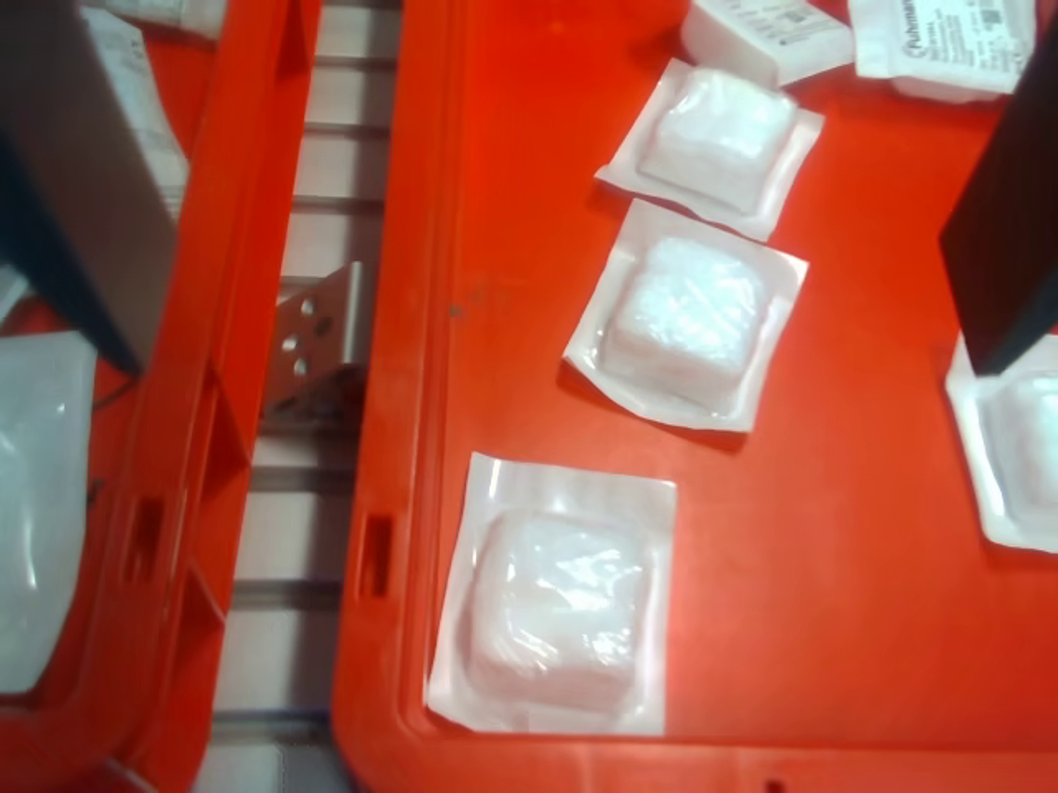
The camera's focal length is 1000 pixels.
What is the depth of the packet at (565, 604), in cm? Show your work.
Real size ≈ 6.9 cm
Opposite edges: (447, 588), (666, 619)
Apparent size = √((666 − 447)² + (619 − 588)²) = 221 px
Depth = focal length × real size / apparent size = 1000 × 6.9 / 221 = 31.2 cm
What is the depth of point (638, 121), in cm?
42.9
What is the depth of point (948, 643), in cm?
32.5
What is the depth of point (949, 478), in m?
0.35
